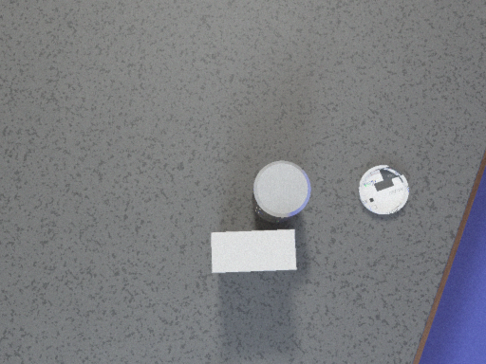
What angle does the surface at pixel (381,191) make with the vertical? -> 90 degrees
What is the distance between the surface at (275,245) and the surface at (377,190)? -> 21.7 centimeters
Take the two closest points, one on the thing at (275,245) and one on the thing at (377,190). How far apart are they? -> 11.4 centimeters
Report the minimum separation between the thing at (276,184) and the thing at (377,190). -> 8.1 centimeters
